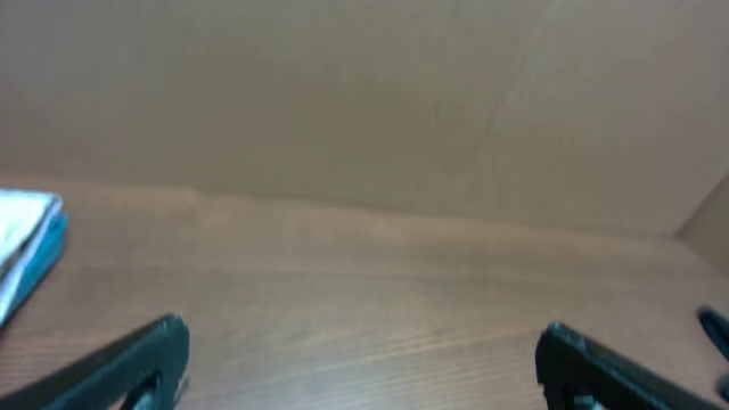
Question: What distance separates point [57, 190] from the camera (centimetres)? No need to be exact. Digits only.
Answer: 50

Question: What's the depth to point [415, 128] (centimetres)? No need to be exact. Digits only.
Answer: 58

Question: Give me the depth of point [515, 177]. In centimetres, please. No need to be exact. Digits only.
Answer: 69

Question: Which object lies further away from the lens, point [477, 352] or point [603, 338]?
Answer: point [603, 338]

